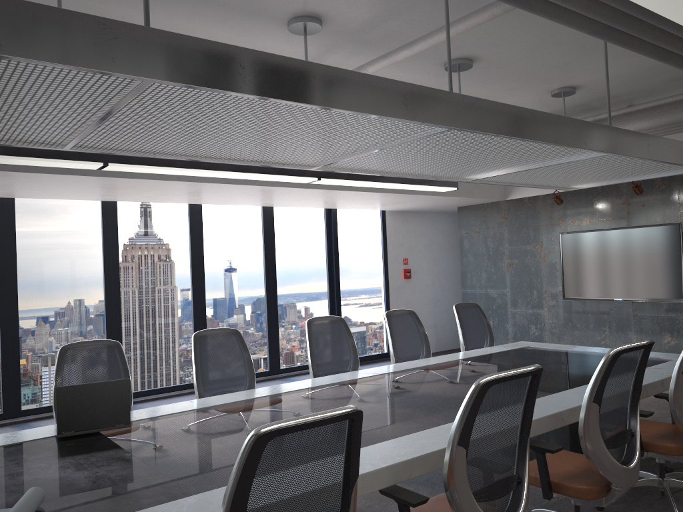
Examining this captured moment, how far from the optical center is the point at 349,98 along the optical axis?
2.71 metres

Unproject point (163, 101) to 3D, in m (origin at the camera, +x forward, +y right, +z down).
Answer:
(2.49, -0.75, -0.65)

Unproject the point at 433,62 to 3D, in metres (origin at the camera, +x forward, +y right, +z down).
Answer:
(5.18, 0.81, -1.70)

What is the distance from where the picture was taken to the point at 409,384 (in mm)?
4147

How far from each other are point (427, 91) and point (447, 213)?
8233 mm

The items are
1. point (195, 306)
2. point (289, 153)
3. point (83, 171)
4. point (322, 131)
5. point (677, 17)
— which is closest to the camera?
point (677, 17)

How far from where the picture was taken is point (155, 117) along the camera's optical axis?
274cm

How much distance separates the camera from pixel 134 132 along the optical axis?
2998 mm

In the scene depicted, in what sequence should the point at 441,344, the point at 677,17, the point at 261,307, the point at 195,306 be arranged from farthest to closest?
the point at 441,344 → the point at 261,307 → the point at 195,306 → the point at 677,17

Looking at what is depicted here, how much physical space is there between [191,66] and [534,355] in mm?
4009

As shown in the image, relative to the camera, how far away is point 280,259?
29.4 ft

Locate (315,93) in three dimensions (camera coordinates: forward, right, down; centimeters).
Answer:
(259, -12, -72)

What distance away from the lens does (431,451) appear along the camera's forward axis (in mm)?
2609

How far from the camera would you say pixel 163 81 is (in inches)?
85.9

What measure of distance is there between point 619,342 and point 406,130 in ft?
19.5

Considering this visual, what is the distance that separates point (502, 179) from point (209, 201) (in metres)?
3.95

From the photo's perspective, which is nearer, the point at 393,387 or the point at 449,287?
the point at 393,387

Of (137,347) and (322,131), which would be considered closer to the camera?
(322,131)

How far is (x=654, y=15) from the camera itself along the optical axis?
9.98ft

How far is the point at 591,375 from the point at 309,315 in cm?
553

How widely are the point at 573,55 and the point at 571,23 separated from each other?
7.59 ft

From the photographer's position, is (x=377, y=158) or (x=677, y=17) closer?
(x=677, y=17)

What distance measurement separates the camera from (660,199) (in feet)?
24.1
